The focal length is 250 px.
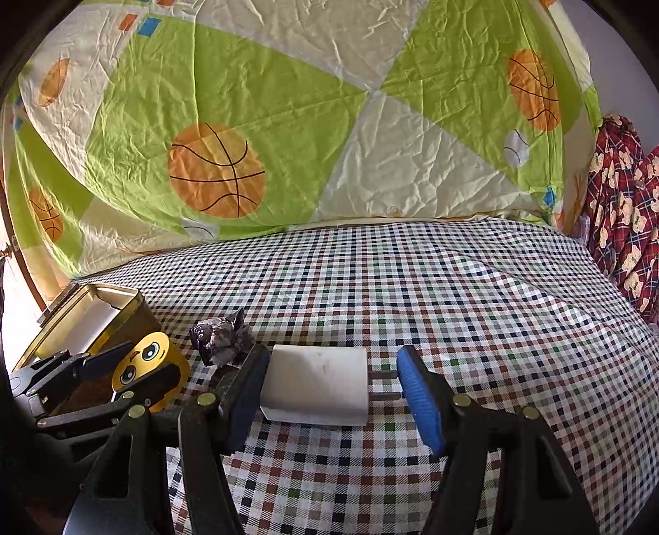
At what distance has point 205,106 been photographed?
10.03 inches

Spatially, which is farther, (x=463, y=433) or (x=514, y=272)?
(x=514, y=272)

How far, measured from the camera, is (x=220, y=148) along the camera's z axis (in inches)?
11.59

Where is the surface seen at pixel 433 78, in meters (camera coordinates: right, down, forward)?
(0.141, -0.287, 0.246)

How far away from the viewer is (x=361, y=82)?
255mm

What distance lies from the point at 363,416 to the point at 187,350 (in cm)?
19.0

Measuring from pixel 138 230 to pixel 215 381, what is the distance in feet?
1.259

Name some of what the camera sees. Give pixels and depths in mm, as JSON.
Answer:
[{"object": "white wall charger", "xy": [317, 387], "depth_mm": 100}]

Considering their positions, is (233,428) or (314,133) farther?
(314,133)

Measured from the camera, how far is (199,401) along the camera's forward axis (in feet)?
0.231

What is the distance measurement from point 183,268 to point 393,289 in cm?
31.4

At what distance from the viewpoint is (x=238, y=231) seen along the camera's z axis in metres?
0.387

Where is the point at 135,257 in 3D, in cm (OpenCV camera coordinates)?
(-41.0, -5.4, 40.8)

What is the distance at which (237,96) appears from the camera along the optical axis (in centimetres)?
25.4

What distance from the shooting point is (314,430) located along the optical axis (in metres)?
0.143

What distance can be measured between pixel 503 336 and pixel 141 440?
24.7 centimetres

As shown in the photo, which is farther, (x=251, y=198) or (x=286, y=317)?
(x=251, y=198)

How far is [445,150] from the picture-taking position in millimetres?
308
